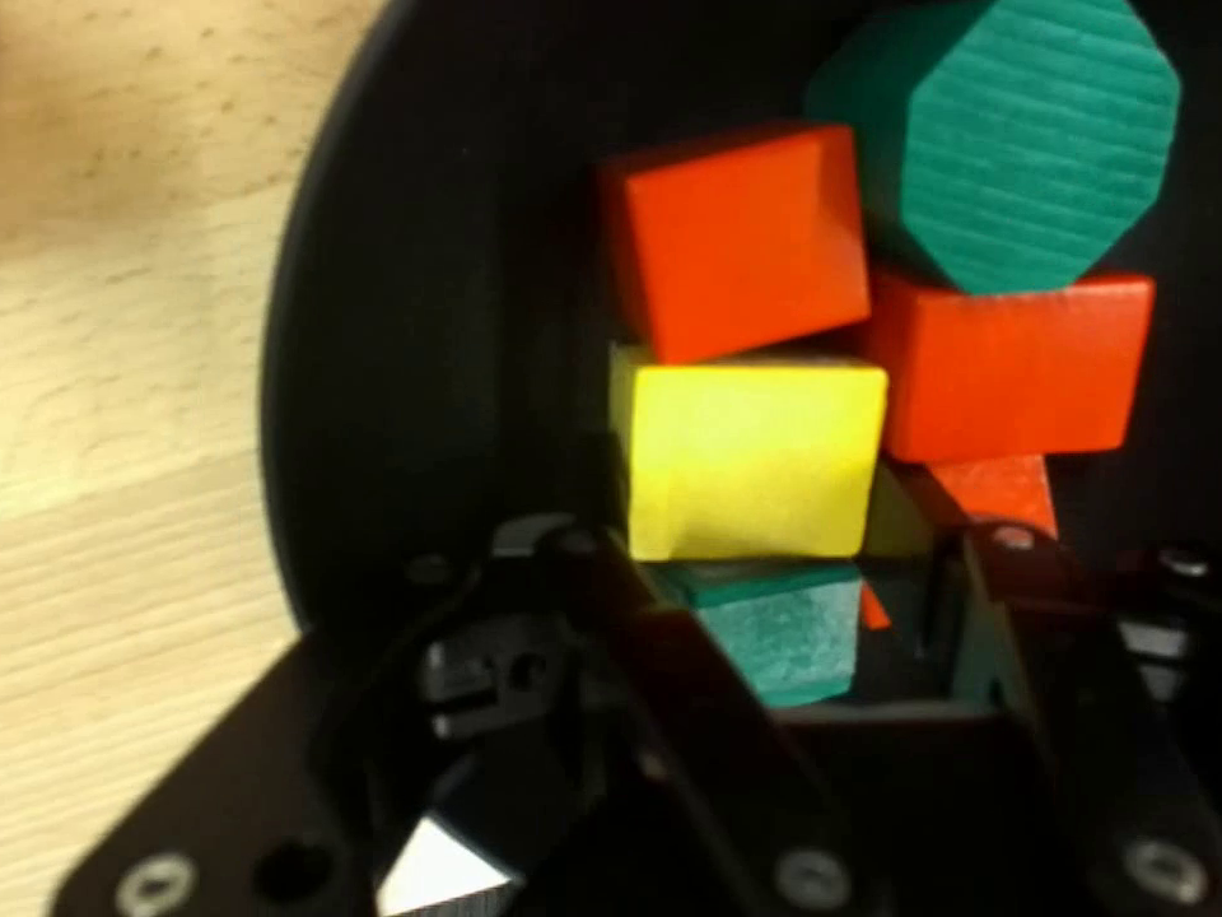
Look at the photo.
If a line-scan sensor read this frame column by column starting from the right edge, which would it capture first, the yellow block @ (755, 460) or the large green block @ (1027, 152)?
the large green block
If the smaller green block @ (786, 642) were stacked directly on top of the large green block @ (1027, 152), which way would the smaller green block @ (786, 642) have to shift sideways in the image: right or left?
right
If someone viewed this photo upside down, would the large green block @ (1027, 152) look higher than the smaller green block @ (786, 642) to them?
no
